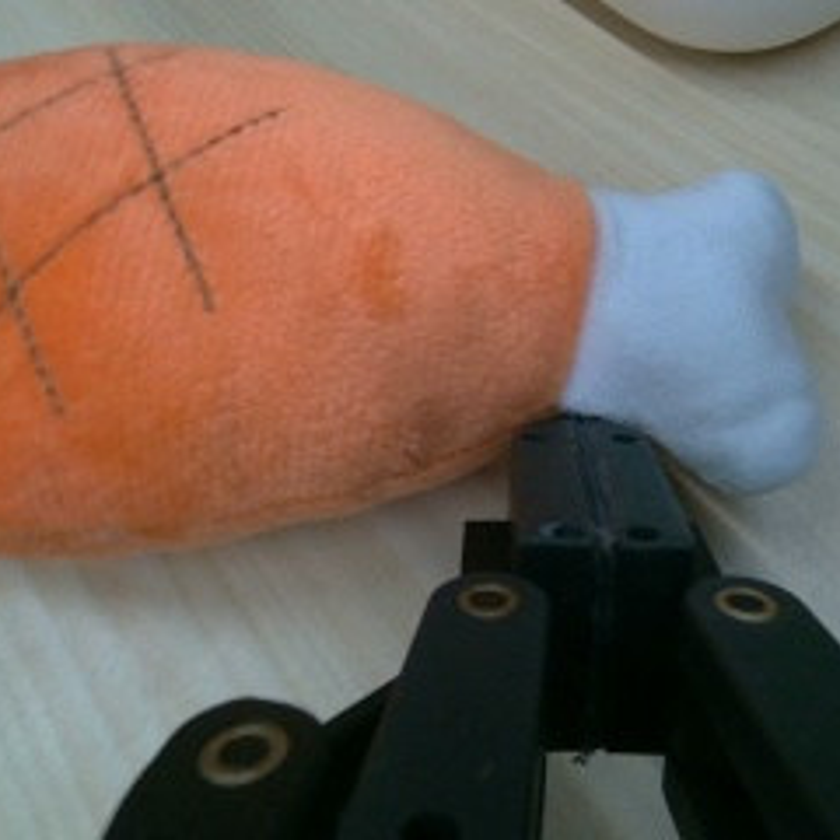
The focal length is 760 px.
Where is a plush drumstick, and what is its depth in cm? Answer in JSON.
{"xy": [173, 299], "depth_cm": 9.3}
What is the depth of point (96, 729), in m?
0.111
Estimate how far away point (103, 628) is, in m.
0.117
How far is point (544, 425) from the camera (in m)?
0.094
